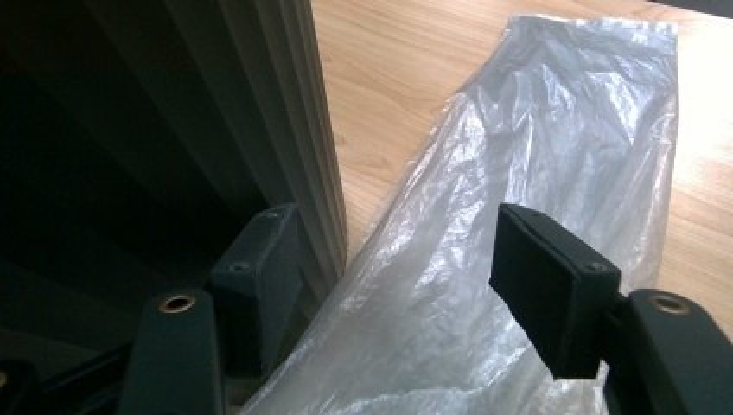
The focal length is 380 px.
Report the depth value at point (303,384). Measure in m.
The distance from the camera to point (303,384) is 0.170 m.
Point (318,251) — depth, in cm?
From the viewpoint of this photo, point (318,251) is 15.4 cm away.
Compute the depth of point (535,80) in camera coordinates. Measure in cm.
Point (535,80) sits 20.7 cm from the camera.
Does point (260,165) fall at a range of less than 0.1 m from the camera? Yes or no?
Yes.
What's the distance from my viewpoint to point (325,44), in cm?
In camera coordinates, point (325,44) has a depth of 31.6 cm.
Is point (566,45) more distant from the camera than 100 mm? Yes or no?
Yes.
